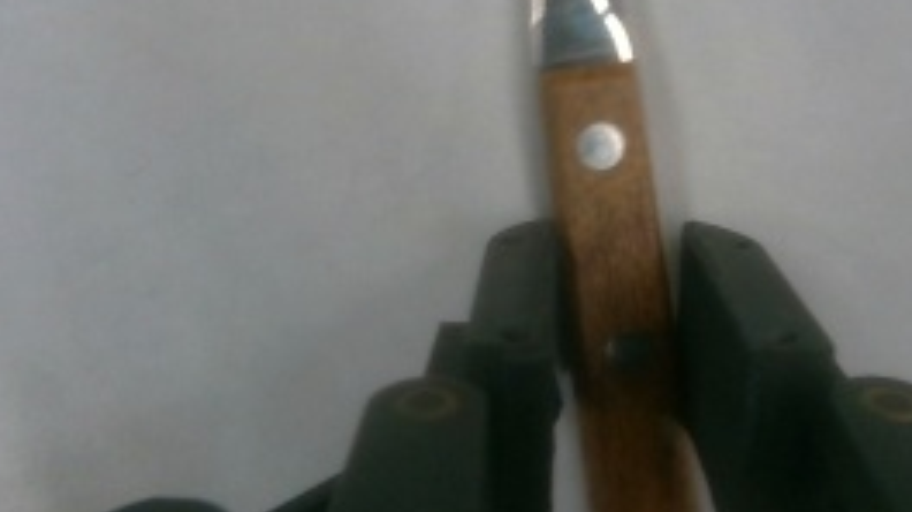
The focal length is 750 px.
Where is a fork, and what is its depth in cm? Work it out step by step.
Position in the image: (609, 216)
Opposite edges: (563, 241), (659, 229)
Size in pixels = √((659 - 563)² + (241 - 229)²) = 97 px
Actual size ≈ 1.1 cm
Distance from the camera = focal length × actual size / size in pixels = 750 × 1.1 / 97 = 8.5 cm
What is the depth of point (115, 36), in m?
0.107
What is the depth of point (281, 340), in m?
0.110
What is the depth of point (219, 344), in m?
0.110
